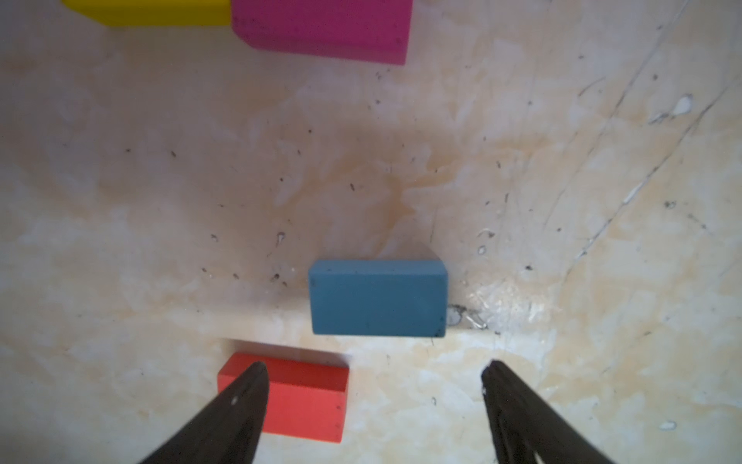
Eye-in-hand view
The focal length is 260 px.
(1) Counting items across the picture from one side, which side, right or left, should you count from for the blue block at <367, 297> to be counted before the yellow brick at <155, 16>?
Solution: right
(2) If I exchange the positions of the blue block at <367, 297> and the yellow brick at <155, 16>, which way does the blue block at <367, 297> travel in this photo, right or left?
Solution: left
(3) If rows were numbered upward starting from the bottom edge, which of the blue block at <367, 297> or the yellow brick at <155, 16> would be in a higher-numbered row?
Solution: the yellow brick
